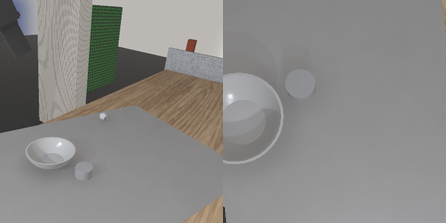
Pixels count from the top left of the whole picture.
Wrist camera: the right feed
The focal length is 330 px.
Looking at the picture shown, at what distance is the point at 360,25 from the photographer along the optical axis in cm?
45.1

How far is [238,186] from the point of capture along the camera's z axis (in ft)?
1.317

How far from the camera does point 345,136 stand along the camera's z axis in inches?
16.47

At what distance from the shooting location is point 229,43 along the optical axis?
1.443 feet

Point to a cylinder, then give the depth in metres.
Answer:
(300, 85), 0.409 metres

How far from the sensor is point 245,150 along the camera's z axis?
15.76 inches

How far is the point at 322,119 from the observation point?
422mm

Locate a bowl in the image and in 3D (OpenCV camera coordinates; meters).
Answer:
[236,118], at (-0.122, 0.009, 0.415)
